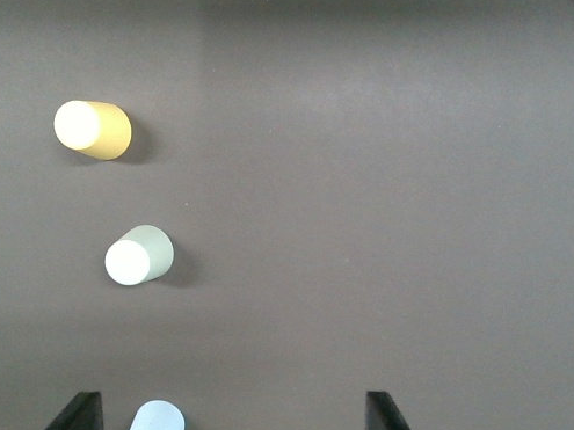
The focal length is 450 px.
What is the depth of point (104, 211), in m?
0.630
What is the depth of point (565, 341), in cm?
62.1
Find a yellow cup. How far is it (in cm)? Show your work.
Pixel: (95, 129)
Endpoints: (56, 115), (130, 140)
Size in the image = √((130 - 56)² + (140 - 115)²) = 78 px
Physical size ≈ 10.1 cm
Depth = focal length · physical size / size in the image = 450 · 10.1 / 78 = 58.3 cm
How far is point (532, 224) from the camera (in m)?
0.597
